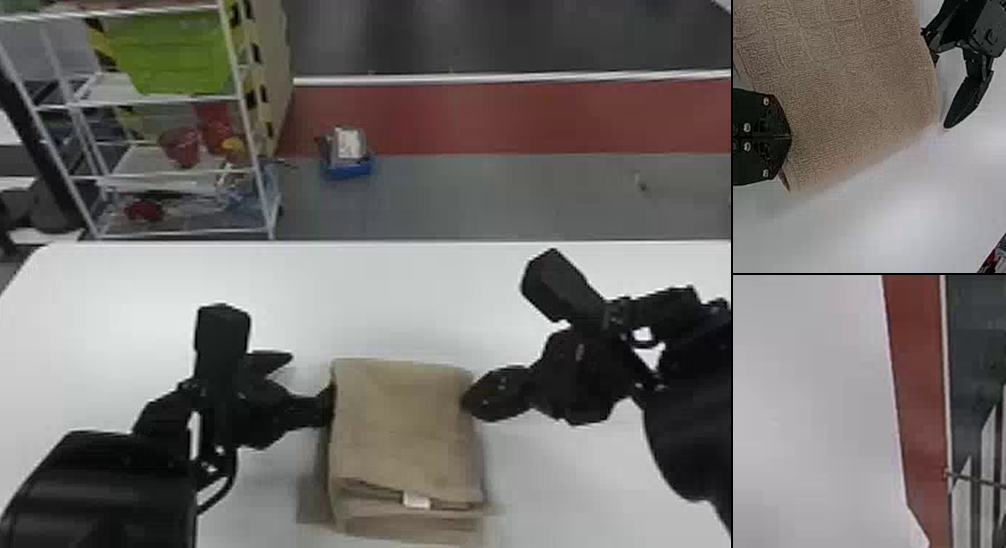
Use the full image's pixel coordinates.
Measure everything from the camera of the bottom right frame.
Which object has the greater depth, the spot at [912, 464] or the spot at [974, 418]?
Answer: The spot at [974, 418].
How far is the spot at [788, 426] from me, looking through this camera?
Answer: 29 cm.
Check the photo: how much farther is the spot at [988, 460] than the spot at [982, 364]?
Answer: 69 cm.
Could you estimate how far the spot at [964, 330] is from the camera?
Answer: 337 cm.
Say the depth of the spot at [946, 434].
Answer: 336 cm.
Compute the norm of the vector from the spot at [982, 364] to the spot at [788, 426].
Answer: 385 cm.
